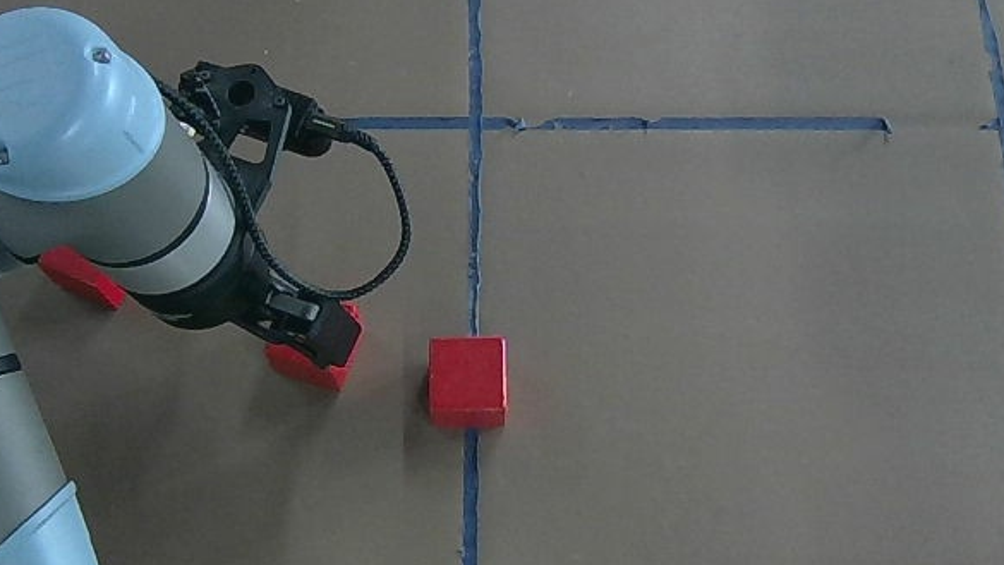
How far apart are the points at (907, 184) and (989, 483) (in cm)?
22.3
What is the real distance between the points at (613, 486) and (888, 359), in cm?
21.4
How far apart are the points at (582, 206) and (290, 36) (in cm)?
26.4
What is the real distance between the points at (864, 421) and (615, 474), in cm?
17.6
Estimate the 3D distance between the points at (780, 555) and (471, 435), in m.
0.219
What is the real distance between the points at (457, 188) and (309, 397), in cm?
18.5
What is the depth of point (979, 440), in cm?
81.7
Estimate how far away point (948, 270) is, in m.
0.858
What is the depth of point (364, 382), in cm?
82.5
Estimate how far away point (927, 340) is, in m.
0.844
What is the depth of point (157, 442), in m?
0.813
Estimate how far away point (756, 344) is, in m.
0.837
